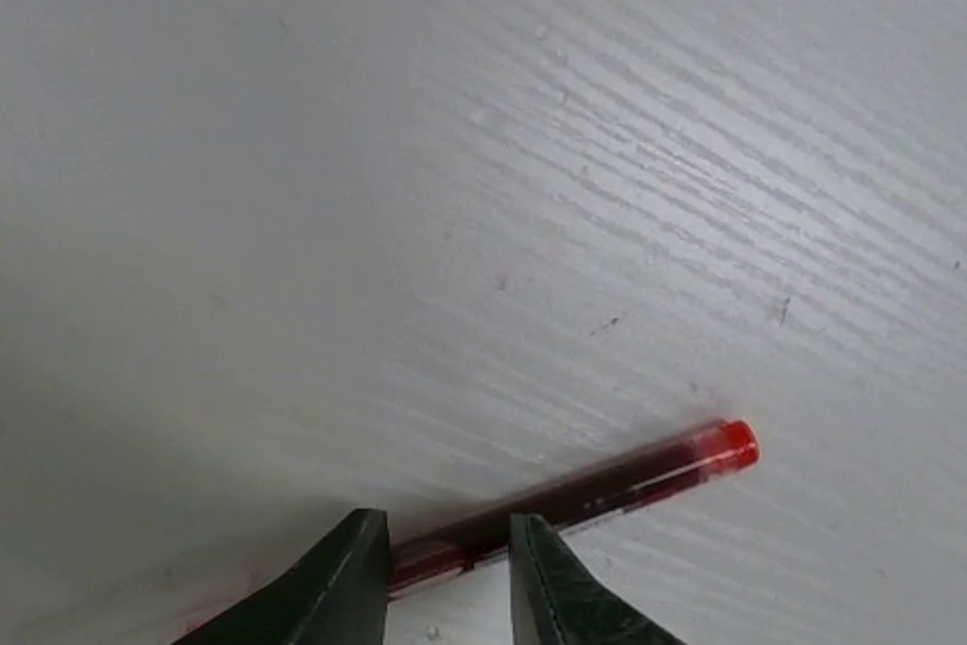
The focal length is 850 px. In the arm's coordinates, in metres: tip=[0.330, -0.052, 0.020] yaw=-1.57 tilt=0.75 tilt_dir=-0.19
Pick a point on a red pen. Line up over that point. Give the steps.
Red pen: at (654, 472)
Where the gripper would land: (441, 519)
Gap right in the picture: about 0.039 m
Gap up in the picture: about 0.008 m
Picture right, in the arm's axes = (cos(yaw), sin(yaw)) = (cos(-1.57), sin(-1.57)) = (0.001, -1.000)
Picture up, in the arm's axes = (-sin(yaw), cos(yaw)) = (1.000, 0.001)
Move = gap right * picture right + gap up * picture up = 0.039 * (0.001, -1.000) + 0.008 * (1.000, 0.001) = (0.008, -0.039) m
Target = tip + move = (0.330, -0.052) + (0.008, -0.039) = (0.338, -0.091) m
Distance to move = sqrt(0.008^2 + (-0.039)^2) = 0.040 m
Lined up before the move (within 0.02 m)? 0.040 >= 0.02, so no
